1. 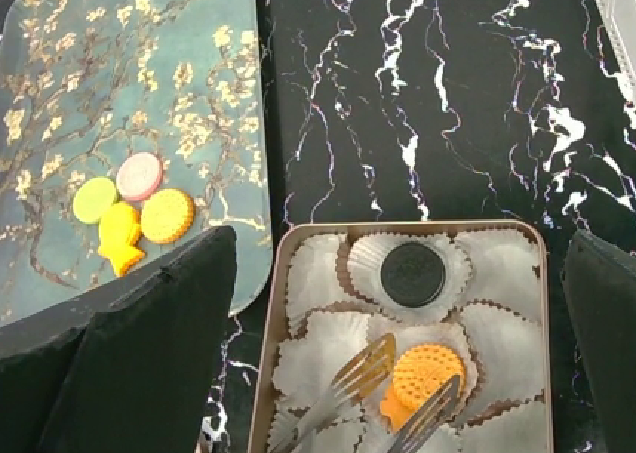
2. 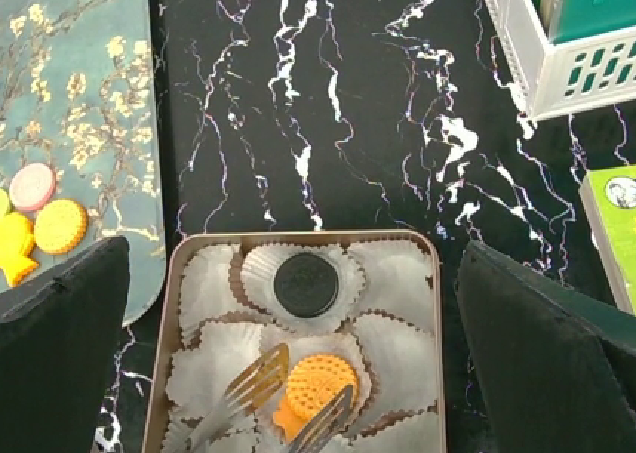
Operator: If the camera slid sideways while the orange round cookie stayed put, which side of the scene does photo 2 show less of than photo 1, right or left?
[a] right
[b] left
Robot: [b] left
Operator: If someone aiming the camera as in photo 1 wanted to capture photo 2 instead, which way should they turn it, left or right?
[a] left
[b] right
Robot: [b] right
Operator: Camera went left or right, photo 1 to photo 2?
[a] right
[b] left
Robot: [a] right
